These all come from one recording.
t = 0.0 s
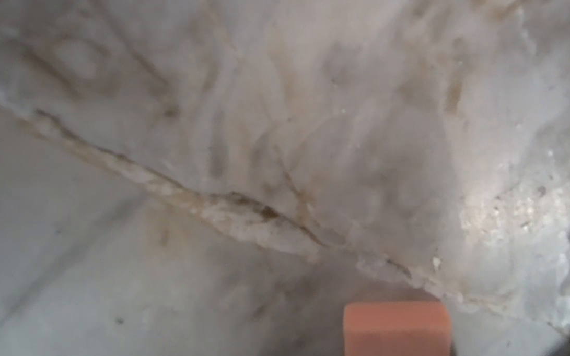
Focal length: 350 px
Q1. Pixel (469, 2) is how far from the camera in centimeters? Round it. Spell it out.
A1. six centimetres

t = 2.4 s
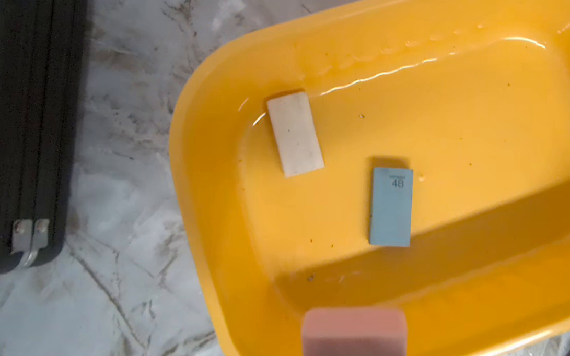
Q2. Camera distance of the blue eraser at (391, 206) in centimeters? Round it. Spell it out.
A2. twenty centimetres

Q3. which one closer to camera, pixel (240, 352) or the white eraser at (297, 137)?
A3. pixel (240, 352)

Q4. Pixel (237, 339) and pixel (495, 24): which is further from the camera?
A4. pixel (495, 24)

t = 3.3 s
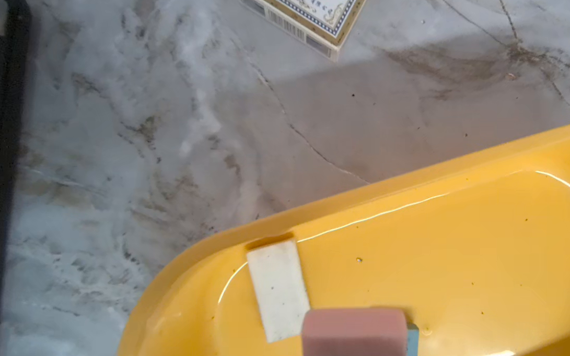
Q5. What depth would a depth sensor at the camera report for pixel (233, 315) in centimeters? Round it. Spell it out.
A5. nineteen centimetres

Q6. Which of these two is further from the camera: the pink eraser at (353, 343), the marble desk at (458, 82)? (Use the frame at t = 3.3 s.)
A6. the marble desk

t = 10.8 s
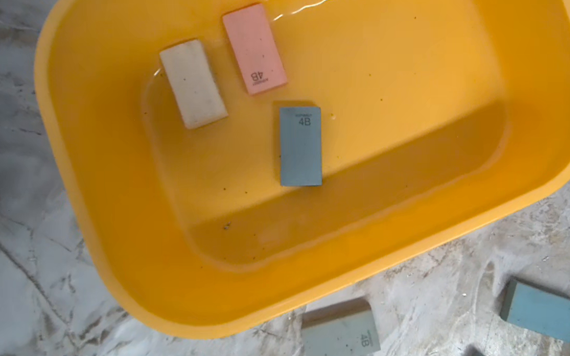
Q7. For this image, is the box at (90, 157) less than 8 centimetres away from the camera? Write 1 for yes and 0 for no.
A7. 0

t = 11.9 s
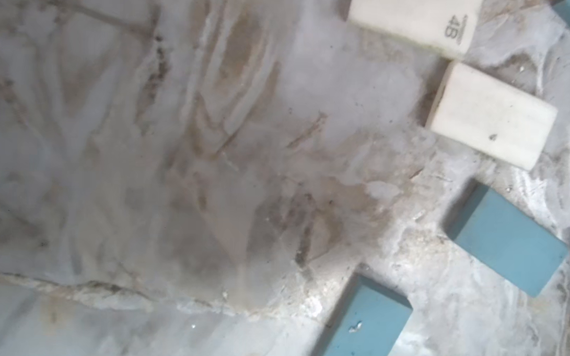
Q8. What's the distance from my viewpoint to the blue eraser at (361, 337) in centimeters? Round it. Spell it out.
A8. fourteen centimetres

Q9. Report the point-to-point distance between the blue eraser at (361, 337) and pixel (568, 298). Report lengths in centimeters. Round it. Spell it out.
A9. nine centimetres

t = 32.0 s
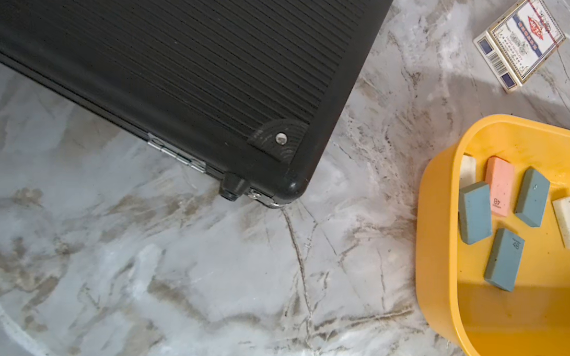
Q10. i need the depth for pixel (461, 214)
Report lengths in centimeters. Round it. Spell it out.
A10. twenty-six centimetres

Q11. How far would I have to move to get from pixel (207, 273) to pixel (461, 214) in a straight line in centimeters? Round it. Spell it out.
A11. nineteen centimetres

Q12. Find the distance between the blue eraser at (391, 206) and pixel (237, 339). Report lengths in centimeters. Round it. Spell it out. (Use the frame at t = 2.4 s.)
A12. ten centimetres

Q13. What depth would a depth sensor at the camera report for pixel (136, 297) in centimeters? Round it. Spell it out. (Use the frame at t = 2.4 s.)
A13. twenty-four centimetres

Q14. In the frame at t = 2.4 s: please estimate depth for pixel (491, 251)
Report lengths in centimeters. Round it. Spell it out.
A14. twenty centimetres

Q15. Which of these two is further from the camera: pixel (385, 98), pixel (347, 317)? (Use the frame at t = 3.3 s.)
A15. pixel (385, 98)

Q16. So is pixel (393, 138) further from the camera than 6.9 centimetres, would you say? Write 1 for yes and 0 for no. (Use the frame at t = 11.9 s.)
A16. 1

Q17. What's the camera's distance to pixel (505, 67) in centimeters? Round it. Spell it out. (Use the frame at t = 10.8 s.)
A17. nineteen centimetres

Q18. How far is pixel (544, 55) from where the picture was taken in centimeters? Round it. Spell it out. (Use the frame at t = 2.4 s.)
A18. twenty centimetres

